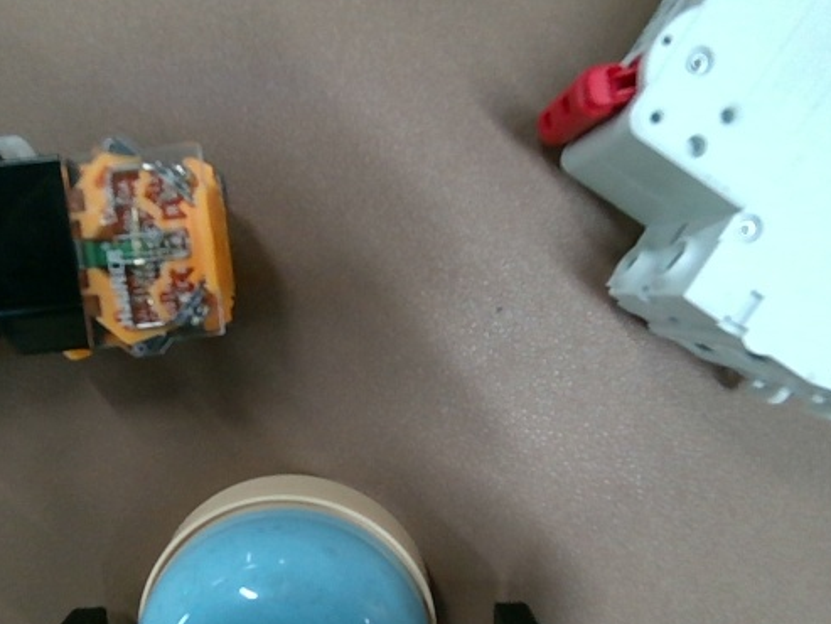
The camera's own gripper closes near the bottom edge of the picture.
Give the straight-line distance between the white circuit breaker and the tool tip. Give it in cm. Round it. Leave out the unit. 14
